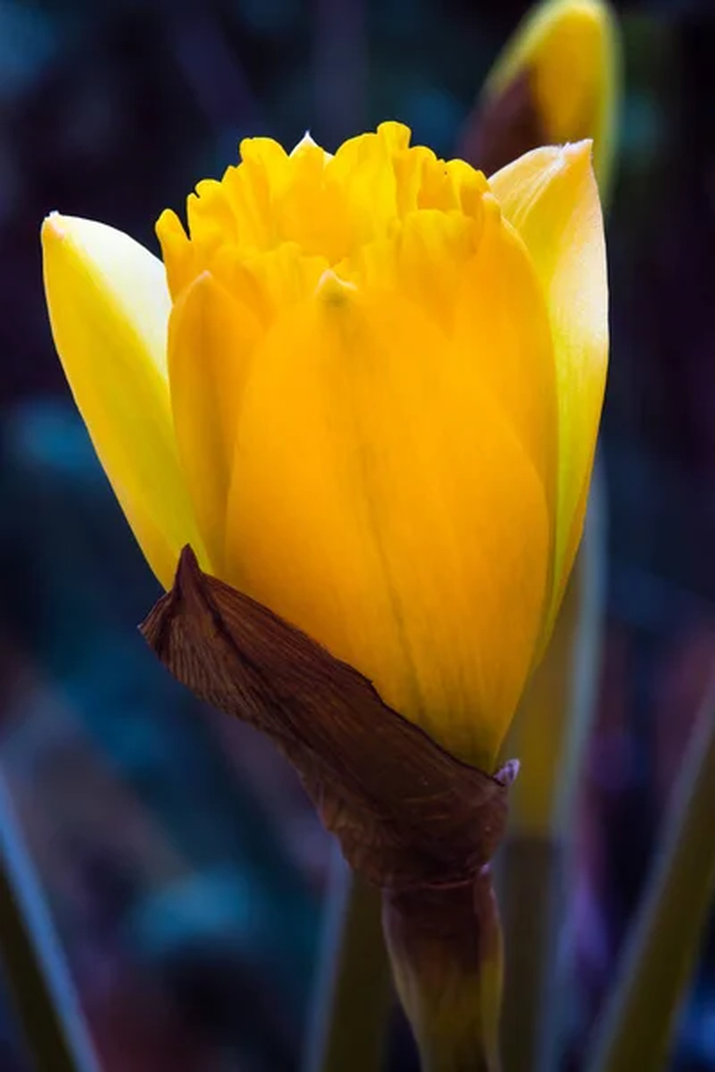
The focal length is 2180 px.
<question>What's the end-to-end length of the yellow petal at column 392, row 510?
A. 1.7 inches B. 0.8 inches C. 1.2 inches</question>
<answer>C. 1.2 inches</answer>
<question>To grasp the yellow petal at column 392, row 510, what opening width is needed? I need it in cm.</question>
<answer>2.0 centimetres</answer>
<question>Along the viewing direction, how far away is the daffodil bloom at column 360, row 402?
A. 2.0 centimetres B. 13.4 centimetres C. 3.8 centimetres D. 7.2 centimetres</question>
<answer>B. 13.4 centimetres</answer>
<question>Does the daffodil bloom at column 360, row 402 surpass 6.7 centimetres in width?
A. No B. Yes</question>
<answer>A. No</answer>
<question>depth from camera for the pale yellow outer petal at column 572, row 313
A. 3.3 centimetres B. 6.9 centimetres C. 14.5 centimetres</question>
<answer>C. 14.5 centimetres</answer>
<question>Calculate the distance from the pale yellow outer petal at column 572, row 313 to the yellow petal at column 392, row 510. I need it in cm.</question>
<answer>2.0 centimetres</answer>
